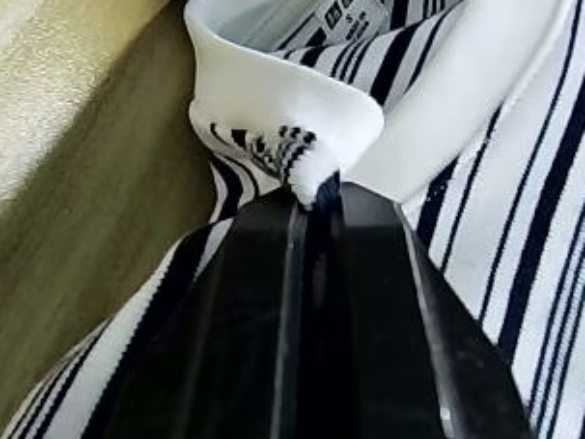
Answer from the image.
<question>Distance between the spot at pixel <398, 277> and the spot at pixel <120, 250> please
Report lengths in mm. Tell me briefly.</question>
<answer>Around 68 mm.</answer>
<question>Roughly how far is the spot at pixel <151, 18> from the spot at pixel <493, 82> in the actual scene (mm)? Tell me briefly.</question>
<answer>Looks like 79 mm.</answer>
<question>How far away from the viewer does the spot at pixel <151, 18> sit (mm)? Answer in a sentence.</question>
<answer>It's 136 mm away.</answer>
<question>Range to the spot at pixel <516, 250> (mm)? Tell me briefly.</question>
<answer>Looks like 114 mm.</answer>
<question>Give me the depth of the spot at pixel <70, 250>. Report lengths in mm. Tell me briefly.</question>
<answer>Close to 112 mm.</answer>
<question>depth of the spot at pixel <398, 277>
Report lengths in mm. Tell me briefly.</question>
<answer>69 mm.</answer>
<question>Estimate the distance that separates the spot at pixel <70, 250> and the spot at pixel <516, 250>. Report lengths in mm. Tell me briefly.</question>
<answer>~85 mm</answer>
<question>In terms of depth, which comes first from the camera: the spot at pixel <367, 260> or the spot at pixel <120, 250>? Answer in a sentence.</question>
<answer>The spot at pixel <367, 260> is closer.</answer>
